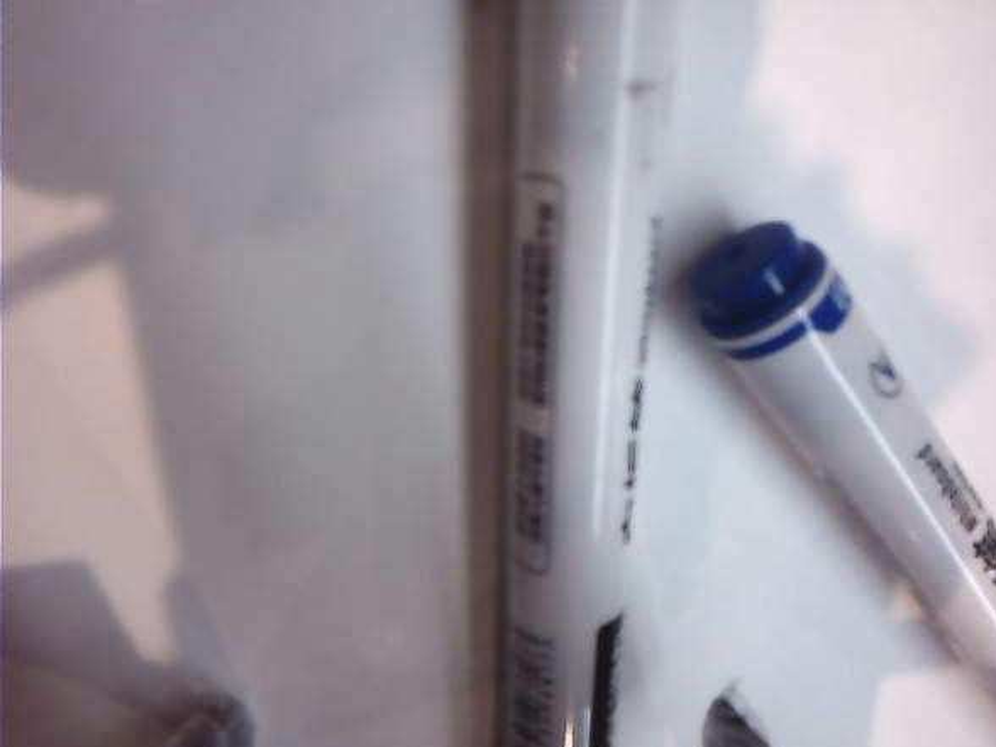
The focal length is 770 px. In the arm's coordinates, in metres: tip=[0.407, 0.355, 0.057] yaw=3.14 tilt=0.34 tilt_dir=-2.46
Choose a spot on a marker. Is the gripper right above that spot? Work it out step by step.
Marker: pixel (593, 80)
Where the gripper would land: (468, 655)
Gap right in the picture ≈ 0.012 m
Gap up in the picture ≈ 0.072 m
Picture right, in the arm's axes = (cos(yaw), sin(yaw)) = (cos(3.14), sin(3.14)) = (-1.000, 0.002)
Picture up, in the arm's axes = (-sin(yaw), cos(yaw)) = (-0.002, -1.000)
Move = gap right × picture right + gap up × picture up = 0.012 × (-1.000, 0.002) + 0.072 × (-0.002, -1.000) = (-0.012, -0.072) m
Goal = tip + move = (0.407, 0.355) + (-0.012, -0.072) = (0.395, 0.283) m
Length of the move = √((-0.012)² + (-0.072)²) = 0.073 m
Lined up (within 0.02 m)? 0.073 ≥ 0.02, so no
